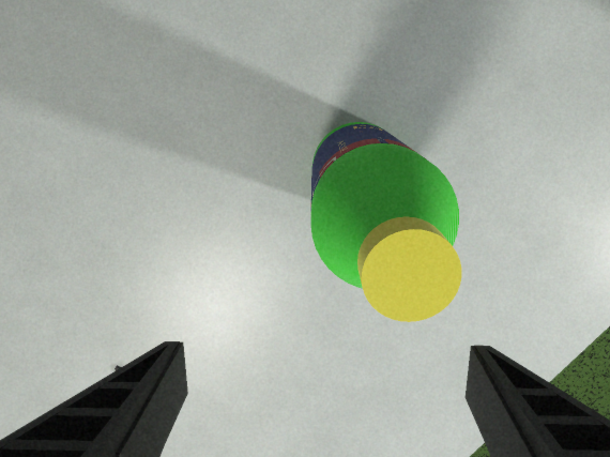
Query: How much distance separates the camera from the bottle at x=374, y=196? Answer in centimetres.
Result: ~16.3 cm.
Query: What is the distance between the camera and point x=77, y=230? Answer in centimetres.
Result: ~32.7 cm.
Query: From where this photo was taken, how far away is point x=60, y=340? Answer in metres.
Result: ~0.354 m.
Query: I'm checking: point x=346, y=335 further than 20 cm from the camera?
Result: Yes.
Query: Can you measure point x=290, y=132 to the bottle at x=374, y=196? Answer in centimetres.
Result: ~15.3 cm.
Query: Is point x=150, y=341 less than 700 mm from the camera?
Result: Yes.
